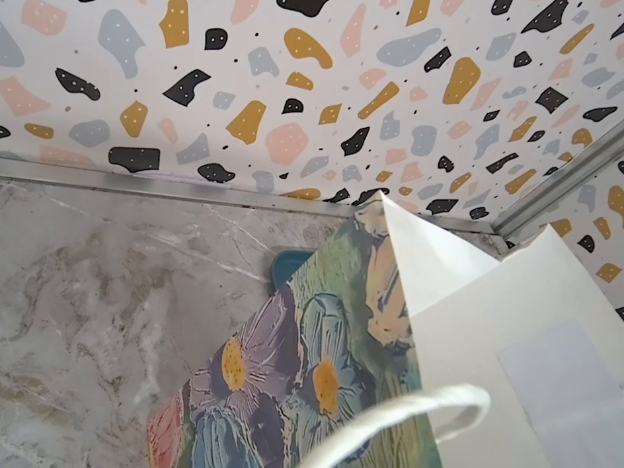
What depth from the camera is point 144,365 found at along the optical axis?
34.7 centimetres

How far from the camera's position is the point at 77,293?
0.35 meters

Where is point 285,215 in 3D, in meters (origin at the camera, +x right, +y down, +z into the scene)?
(-0.038, -0.019, 0.555)

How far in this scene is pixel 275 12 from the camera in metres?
0.41

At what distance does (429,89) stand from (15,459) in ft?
1.74

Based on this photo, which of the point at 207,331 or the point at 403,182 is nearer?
the point at 207,331

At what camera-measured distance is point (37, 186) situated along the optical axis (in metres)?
0.38

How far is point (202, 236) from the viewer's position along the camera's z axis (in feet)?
1.52

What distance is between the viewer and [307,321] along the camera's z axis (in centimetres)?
17.3

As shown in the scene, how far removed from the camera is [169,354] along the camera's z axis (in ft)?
1.20

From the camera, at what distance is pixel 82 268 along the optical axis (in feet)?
1.19

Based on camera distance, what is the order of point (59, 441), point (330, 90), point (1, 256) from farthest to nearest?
1. point (330, 90)
2. point (1, 256)
3. point (59, 441)

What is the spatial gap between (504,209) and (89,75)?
718 mm

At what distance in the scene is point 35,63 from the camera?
352 mm

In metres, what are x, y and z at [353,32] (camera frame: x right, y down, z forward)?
(0.034, -0.178, 0.458)

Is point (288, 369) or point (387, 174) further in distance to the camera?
point (387, 174)

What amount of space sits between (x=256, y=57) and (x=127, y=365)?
11.50 inches

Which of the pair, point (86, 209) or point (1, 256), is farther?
point (86, 209)

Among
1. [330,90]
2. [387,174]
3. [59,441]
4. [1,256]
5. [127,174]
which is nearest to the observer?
[59,441]

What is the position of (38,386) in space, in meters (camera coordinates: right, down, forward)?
(-0.204, 0.106, 0.292)

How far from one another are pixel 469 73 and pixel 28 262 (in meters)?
0.50

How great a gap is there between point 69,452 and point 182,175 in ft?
1.04

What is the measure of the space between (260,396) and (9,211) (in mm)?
305
